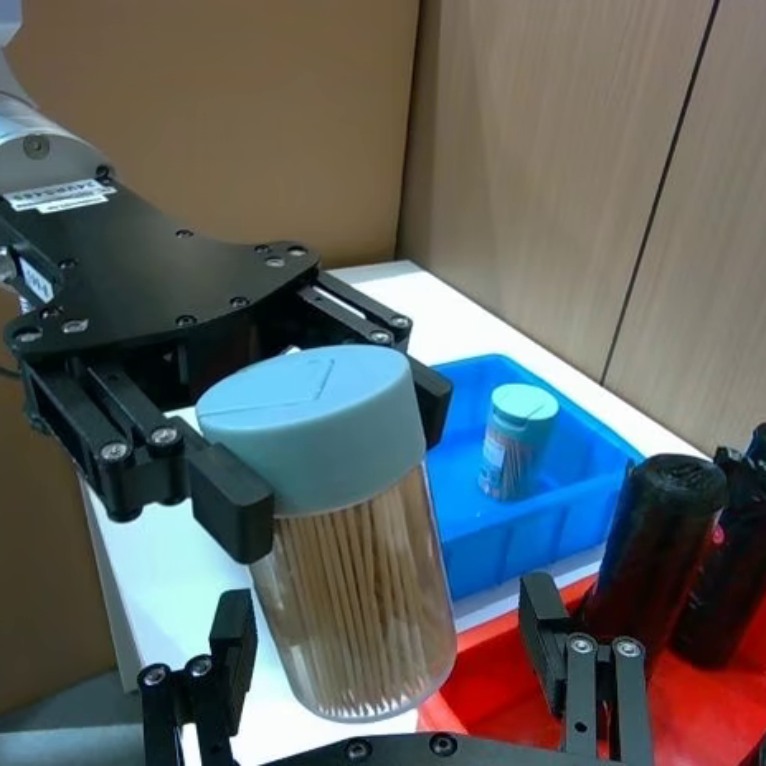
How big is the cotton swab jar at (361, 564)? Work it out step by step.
Real span ≈ 8.9 cm
Endpoints: (290, 355), (410, 707)
Span in the image = √((410 − 290)² + (707 − 355)²) = 372 px
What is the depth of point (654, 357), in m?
0.609
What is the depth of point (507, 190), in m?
0.726
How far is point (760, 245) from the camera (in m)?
0.503
